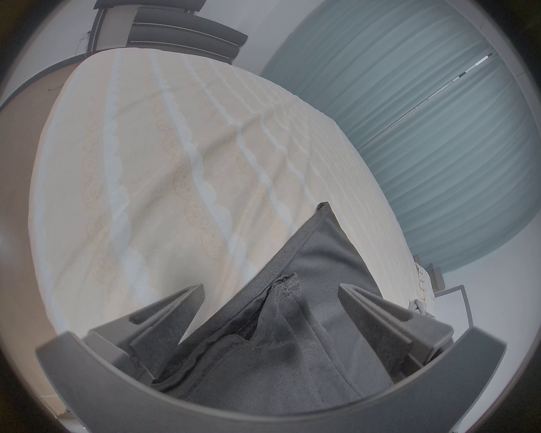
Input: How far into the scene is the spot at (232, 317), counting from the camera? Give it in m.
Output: about 0.09 m
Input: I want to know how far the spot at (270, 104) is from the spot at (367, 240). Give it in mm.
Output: about 429 mm
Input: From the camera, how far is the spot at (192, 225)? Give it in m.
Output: about 0.11 m
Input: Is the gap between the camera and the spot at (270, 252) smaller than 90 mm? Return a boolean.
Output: false
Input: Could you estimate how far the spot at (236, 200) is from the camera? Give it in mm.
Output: about 142 mm
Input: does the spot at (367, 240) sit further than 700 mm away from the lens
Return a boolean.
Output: false
